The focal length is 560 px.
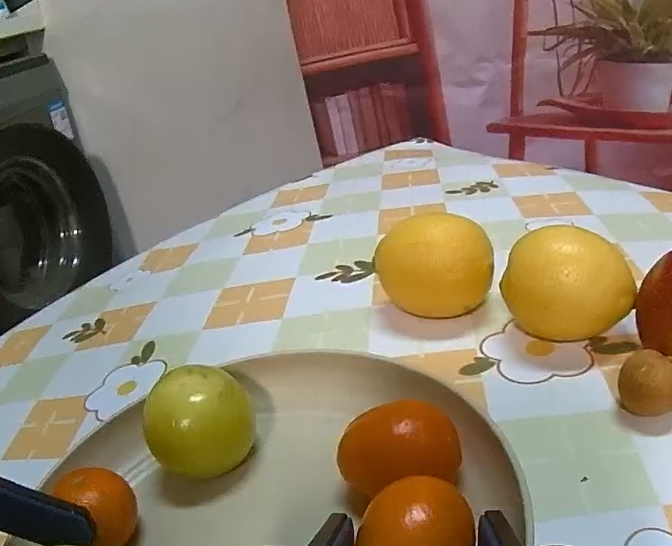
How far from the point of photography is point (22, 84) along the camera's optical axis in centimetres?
107.5

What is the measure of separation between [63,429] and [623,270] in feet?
1.009

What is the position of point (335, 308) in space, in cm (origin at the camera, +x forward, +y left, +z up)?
(33.7, 0.0, -2.1)

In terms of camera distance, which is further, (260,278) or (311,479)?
(260,278)

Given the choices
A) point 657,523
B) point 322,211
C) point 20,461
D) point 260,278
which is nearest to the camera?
point 657,523

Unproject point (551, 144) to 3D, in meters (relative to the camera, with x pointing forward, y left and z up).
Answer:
(0.856, -0.338, 0.220)

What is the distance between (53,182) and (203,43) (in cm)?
44.0

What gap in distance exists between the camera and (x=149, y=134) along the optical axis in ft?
4.152

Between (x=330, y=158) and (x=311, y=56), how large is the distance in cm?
17.4

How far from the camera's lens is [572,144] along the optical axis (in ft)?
2.780

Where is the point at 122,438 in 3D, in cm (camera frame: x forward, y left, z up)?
(23.2, 9.7, -6.9)

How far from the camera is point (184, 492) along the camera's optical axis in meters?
0.214

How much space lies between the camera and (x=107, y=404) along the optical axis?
301 millimetres

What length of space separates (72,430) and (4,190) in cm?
100.9

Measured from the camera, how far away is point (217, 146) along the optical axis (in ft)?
4.131

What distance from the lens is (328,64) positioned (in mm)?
851

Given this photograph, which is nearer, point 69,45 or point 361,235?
point 361,235

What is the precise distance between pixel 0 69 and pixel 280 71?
24.55 inches

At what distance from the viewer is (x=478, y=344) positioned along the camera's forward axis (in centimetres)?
27.1

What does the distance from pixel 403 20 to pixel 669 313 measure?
727 millimetres

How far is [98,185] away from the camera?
123.7 centimetres

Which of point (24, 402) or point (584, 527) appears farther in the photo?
point (24, 402)

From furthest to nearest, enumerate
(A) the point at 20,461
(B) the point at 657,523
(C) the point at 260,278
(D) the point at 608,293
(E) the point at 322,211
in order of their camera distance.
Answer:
(E) the point at 322,211, (C) the point at 260,278, (A) the point at 20,461, (D) the point at 608,293, (B) the point at 657,523
